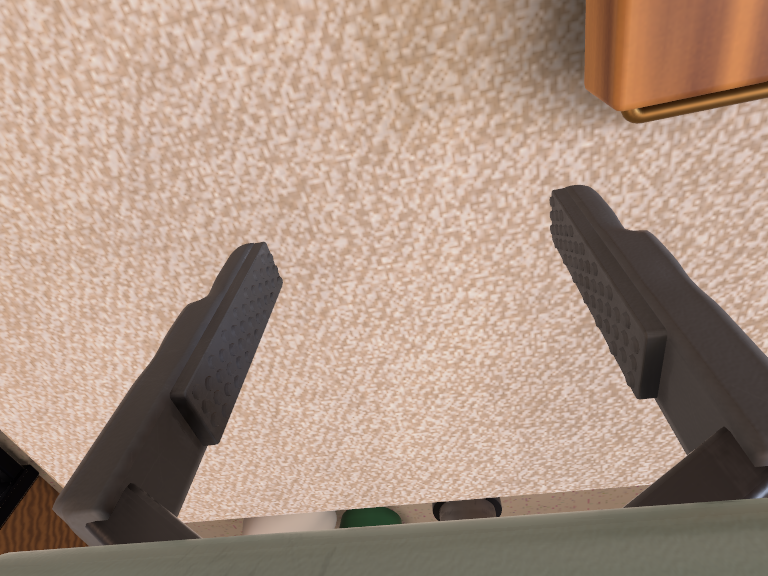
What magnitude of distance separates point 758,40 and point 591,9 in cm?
6.4

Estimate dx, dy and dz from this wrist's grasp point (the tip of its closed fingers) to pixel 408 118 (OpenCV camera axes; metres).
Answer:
(0.008, -0.084, 0.132)

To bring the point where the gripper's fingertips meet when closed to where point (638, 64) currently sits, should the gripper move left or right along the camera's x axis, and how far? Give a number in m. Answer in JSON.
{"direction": "right", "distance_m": 0.094}

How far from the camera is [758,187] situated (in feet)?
0.922

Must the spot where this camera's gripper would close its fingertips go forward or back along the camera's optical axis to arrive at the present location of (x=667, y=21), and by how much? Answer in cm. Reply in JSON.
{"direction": "forward", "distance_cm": 3.9}

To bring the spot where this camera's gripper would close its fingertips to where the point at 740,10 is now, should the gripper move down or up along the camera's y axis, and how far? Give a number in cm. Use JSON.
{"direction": "up", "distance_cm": 8.8}

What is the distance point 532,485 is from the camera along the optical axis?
18.51 inches

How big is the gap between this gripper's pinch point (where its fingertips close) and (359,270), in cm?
19.6

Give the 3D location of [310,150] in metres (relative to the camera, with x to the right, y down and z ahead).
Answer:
(-0.045, -0.083, 0.280)

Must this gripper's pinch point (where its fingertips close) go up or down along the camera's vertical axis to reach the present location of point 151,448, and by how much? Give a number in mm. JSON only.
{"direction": "down", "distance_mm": 42}

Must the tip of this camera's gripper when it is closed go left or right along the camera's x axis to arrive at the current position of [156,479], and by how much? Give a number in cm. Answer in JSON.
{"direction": "left", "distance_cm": 4.6}

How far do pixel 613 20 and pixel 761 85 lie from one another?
95mm

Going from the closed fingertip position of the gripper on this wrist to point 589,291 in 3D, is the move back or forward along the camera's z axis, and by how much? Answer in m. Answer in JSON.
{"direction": "back", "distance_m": 0.032}

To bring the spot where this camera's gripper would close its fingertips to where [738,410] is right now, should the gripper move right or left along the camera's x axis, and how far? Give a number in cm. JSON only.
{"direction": "right", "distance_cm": 3.9}

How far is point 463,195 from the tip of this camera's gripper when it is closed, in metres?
0.170

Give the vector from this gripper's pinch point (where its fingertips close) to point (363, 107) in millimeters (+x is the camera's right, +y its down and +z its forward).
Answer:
(-18, -89, 130)

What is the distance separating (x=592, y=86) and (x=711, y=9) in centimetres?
5.1

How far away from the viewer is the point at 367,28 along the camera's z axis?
9.49 inches

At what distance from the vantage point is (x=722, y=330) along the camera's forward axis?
0.070 m

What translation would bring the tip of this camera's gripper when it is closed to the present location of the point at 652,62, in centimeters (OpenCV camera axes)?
(9.9, -7.4, 4.7)
